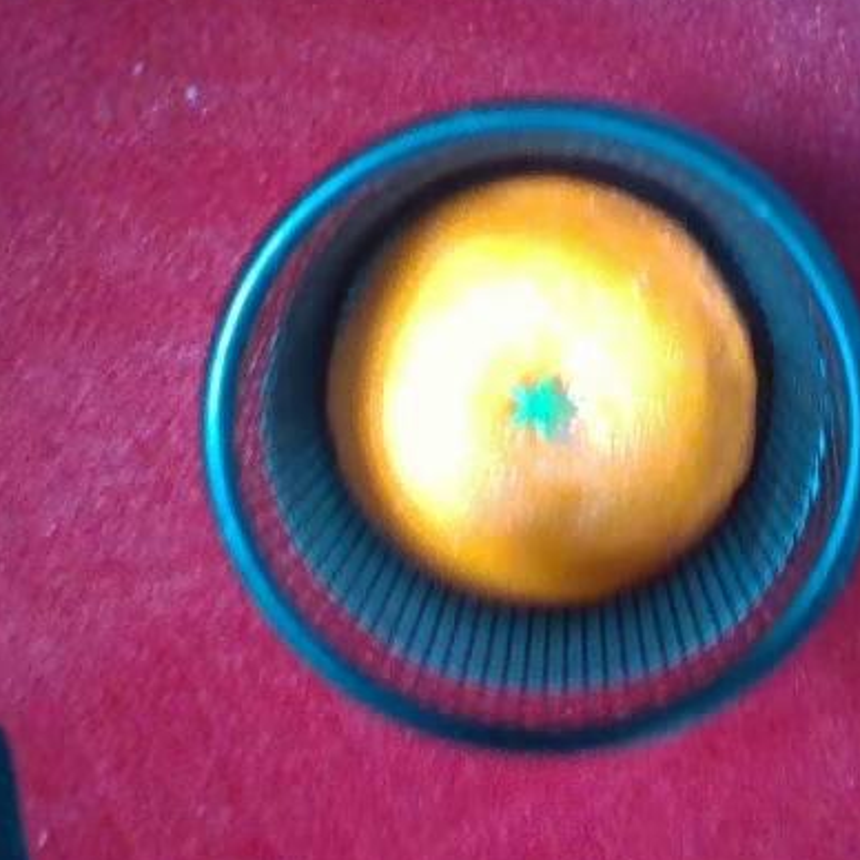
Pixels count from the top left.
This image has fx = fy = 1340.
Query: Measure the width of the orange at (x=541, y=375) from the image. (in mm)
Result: ~67 mm
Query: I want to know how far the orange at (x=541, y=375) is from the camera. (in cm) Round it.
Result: ~21 cm
